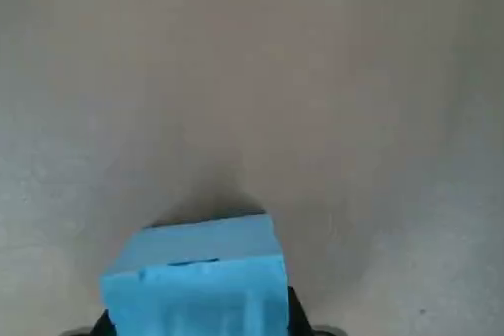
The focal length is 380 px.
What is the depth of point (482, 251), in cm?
17.7
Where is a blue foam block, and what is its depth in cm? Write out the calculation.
Pixel: (196, 292)
Edge pixels: (116, 324), (288, 303)
Size in the image = √((288 − 116)² + (324 − 303)²) = 173 px
Actual size ≈ 5.6 cm
Depth = focal length × actual size ÷ size in the image = 380 × 5.6 ÷ 173 = 12.3 cm
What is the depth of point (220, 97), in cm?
16.8
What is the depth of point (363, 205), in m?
0.175
